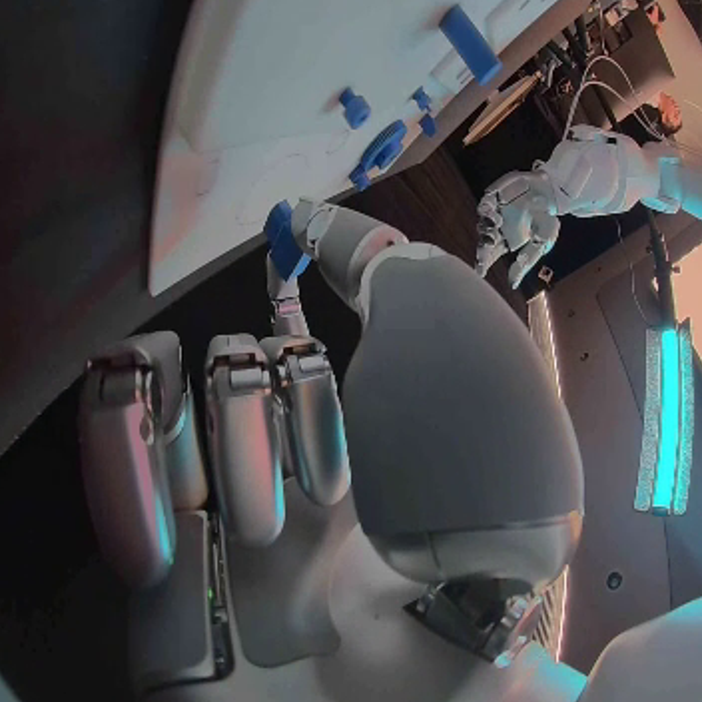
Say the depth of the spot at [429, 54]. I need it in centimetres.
13.0
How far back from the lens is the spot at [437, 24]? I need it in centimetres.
9.8
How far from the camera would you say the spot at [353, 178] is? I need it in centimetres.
27.6
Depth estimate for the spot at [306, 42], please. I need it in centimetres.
6.6
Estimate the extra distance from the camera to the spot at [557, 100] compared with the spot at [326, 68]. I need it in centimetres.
122.0
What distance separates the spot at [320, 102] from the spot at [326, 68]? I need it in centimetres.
2.0
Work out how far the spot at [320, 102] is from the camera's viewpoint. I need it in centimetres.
10.5
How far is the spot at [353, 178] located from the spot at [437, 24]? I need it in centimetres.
18.5
